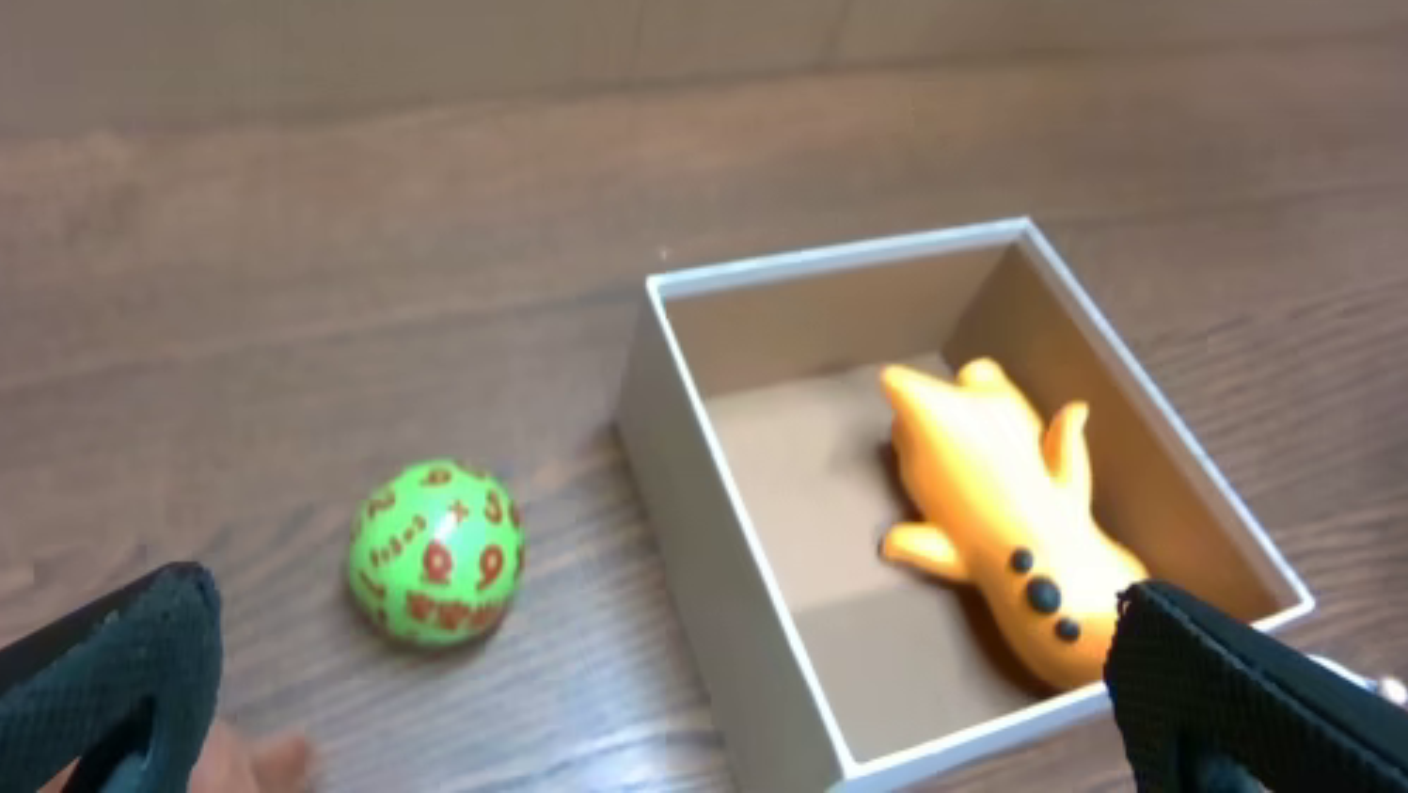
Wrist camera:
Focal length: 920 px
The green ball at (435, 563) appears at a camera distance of 31.5 centimeters.
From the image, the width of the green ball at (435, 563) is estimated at 6.0 centimeters.
